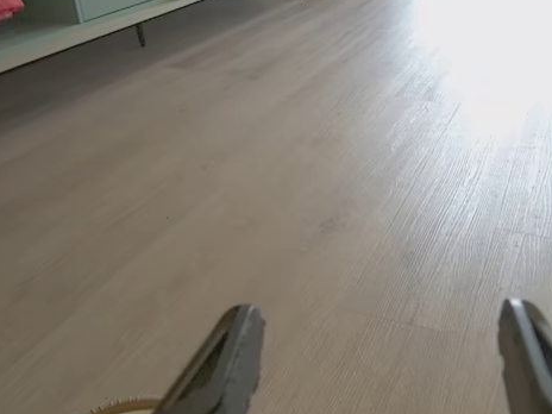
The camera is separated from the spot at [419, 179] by 1133 millimetres.
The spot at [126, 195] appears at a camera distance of 1171 millimetres.
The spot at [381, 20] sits 2213 millimetres from the camera.
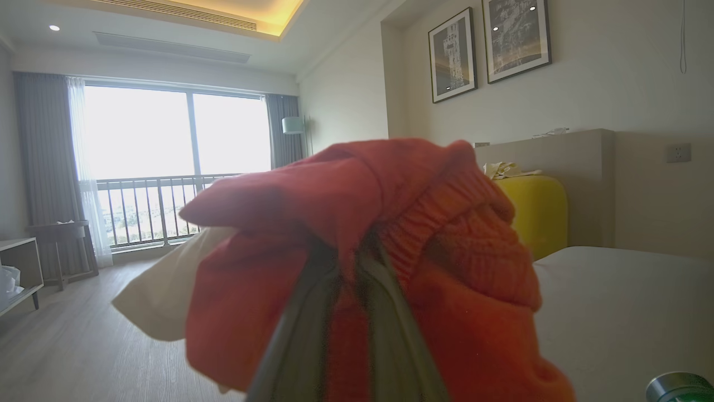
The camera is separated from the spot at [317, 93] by 3010 millimetres.
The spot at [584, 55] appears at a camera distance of 1312 millimetres.
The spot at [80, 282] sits 2164 millimetres from the camera.
